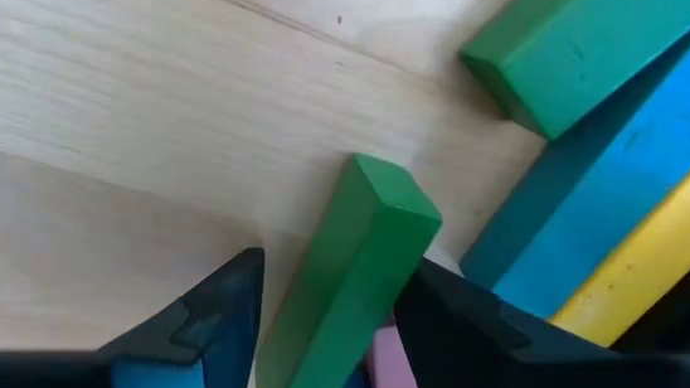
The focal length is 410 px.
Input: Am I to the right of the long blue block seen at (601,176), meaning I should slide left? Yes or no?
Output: No
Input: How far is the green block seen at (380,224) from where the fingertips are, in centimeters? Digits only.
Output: 3
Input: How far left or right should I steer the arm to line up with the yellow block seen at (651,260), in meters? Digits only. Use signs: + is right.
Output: 0.08
